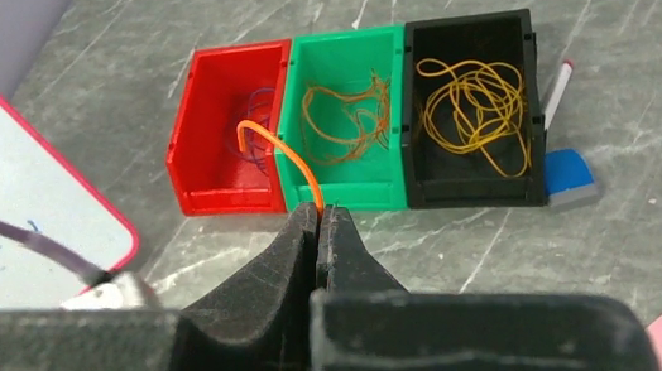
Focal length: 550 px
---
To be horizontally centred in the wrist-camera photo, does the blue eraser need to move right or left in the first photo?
left
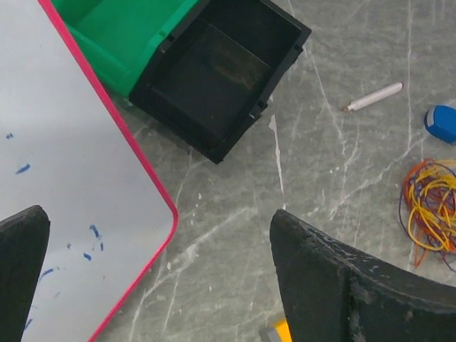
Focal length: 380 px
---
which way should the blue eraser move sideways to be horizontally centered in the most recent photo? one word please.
left
